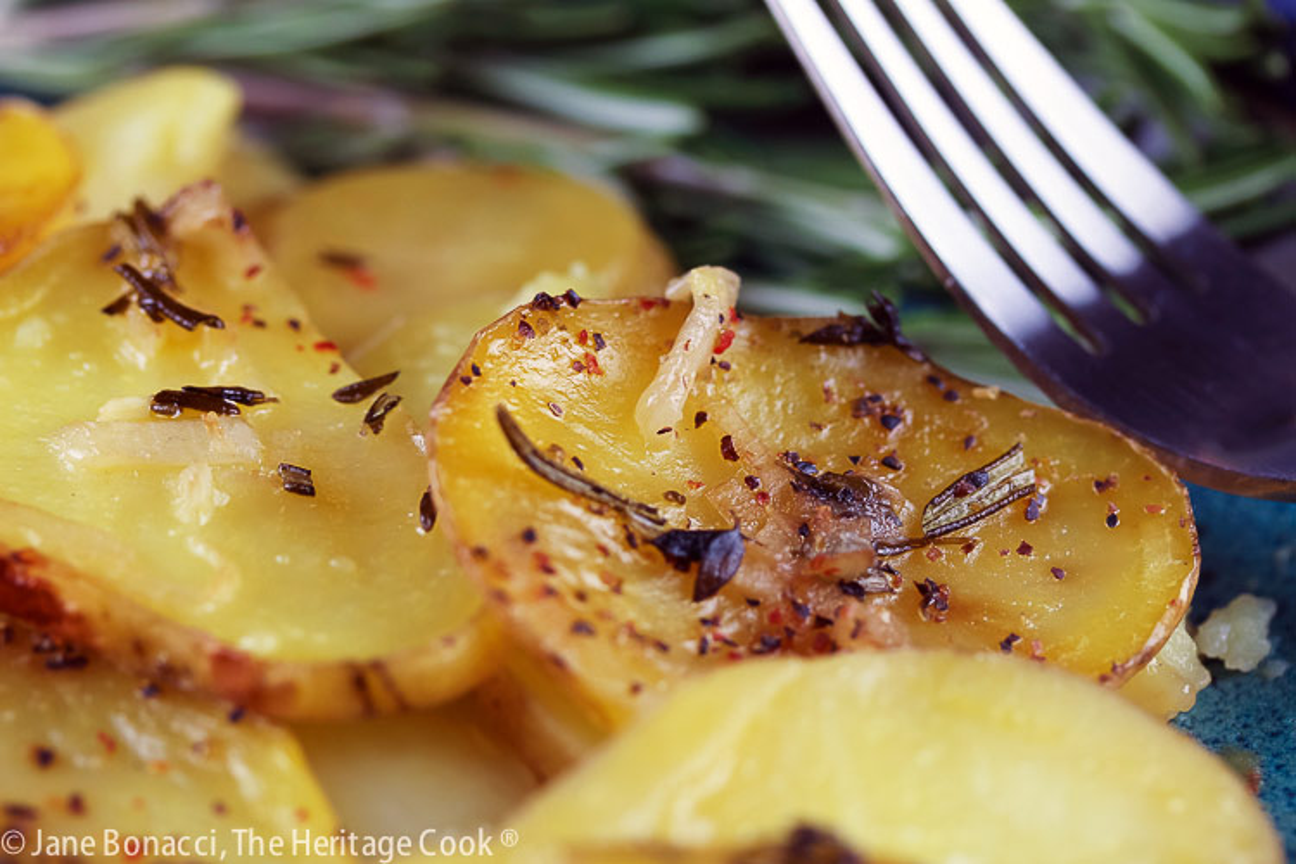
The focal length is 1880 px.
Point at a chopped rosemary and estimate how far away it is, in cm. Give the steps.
Pixel: (574, 479)
Edges: (495, 415), (659, 531)
Span in the image = √((659 - 495)² + (531 - 415)²) = 201 px
Real span ≈ 1.2 cm
Depth = focal length · real span / span in the image = 1880 · 1.2 / 201 = 11.2 cm
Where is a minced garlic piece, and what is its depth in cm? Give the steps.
Pixel: (156, 443)
Edges: (50, 444), (260, 441)
Span in the image = √((260 - 50)² + (444 - 441)²) = 210 px
Real span ≈ 1.4 cm
Depth = focal length · real span / span in the image = 1880 · 1.4 / 210 = 12.5 cm
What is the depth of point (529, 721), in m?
0.118
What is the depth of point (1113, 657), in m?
0.120
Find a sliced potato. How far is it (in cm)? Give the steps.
Pixel: (787, 529)
Edges: (434, 462), (1196, 560)
Span in the image = √((1196 - 434)² + (560 - 462)²) = 768 px
Real span ≈ 5.1 cm
Depth = focal length · real span / span in the image = 1880 · 5.1 / 768 = 12.5 cm
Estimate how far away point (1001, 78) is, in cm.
15.8
